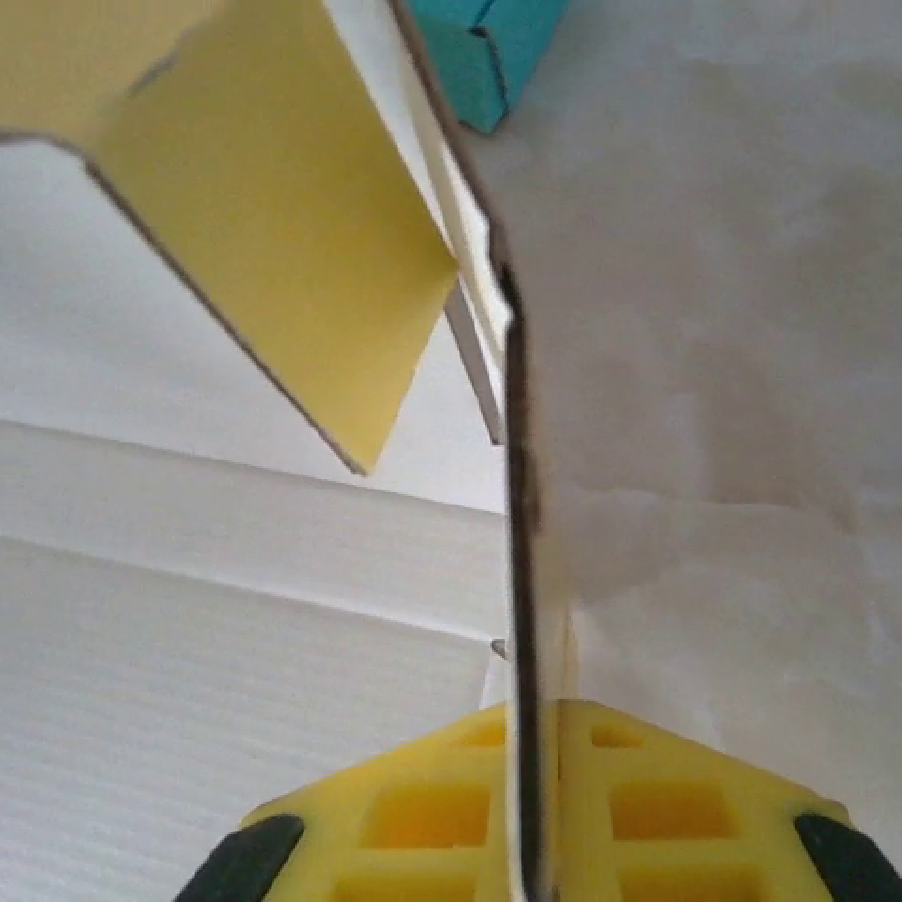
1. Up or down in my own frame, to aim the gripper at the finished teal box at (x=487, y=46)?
Move up.
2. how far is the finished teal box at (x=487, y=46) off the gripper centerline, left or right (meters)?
Something like 0.013 m to the left.
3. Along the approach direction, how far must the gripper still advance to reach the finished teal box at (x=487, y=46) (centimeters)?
Approximately 12.7 cm.
